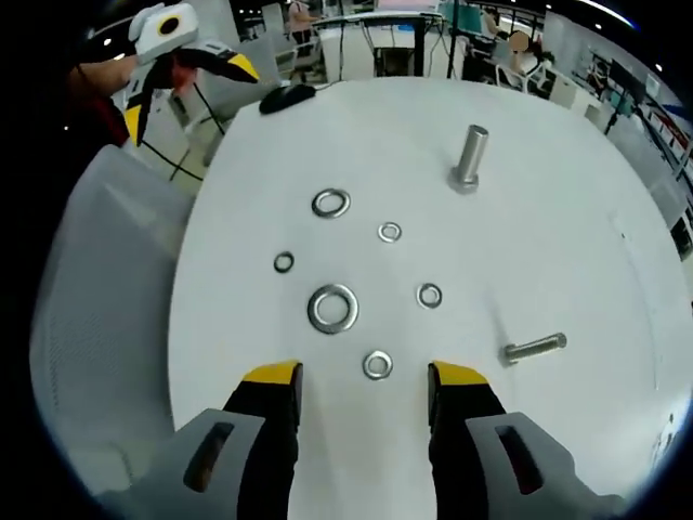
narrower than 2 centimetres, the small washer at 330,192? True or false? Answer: false
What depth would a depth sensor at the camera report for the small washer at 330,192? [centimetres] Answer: 20.6
